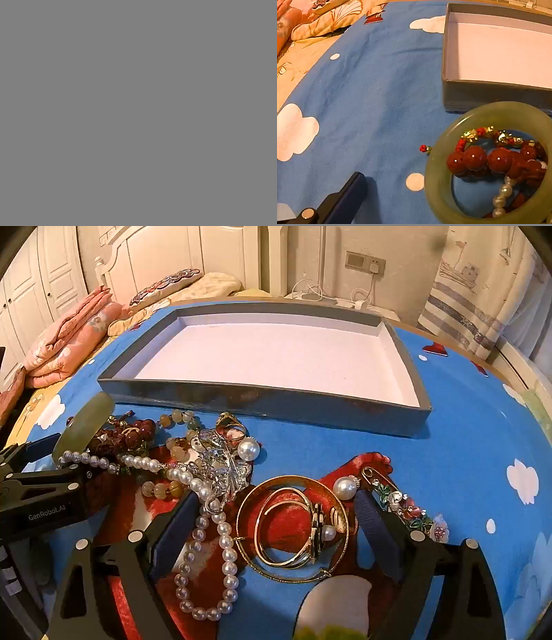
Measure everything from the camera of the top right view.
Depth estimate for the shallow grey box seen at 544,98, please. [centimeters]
About 11 centimeters.
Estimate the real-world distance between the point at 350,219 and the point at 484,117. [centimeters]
About 10 centimeters.
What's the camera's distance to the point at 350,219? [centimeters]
About 8 centimeters.
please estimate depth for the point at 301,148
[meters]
About 0.14 meters.
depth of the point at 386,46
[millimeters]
About 217 millimeters.
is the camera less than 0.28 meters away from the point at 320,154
Yes.
